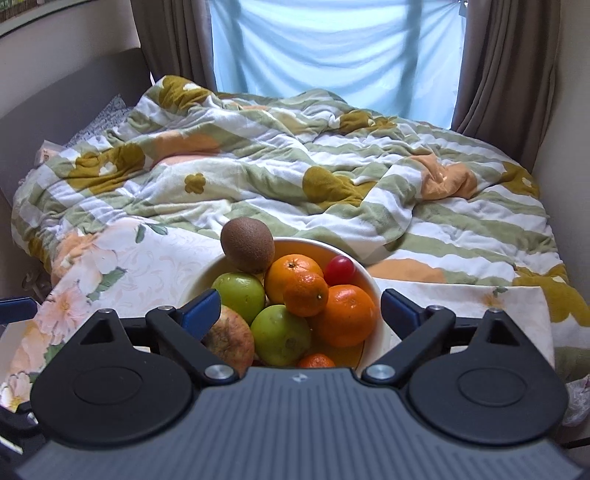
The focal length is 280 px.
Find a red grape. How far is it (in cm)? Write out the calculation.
Location: (339, 270)
Edge pixels: (327, 264), (351, 280)
Apparent span = √((351 − 327)² + (280 − 264)²) = 29 px
Physical span ≈ 2.8 cm
Distance = focal length × physical span ÷ apparent span = 280 × 2.8 ÷ 29 = 27.0 cm
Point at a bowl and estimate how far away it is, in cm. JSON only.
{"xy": [364, 278], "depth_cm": 26.2}
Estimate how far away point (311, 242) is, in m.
0.297
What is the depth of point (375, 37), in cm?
104.4
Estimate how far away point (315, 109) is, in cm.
102.7
